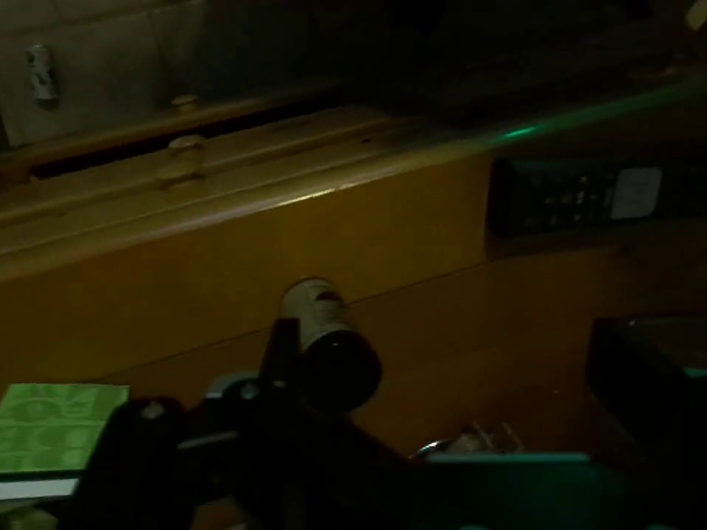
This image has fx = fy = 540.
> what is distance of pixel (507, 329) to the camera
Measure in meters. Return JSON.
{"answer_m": 0.417}
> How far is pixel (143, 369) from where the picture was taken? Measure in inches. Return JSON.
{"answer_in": 14.1}
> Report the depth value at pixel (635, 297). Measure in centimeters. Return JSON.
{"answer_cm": 43.8}
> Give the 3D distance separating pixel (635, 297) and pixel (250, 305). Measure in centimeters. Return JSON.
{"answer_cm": 30.6}
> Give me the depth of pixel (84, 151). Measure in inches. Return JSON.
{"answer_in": 32.3}
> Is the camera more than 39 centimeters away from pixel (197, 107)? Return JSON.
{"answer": true}
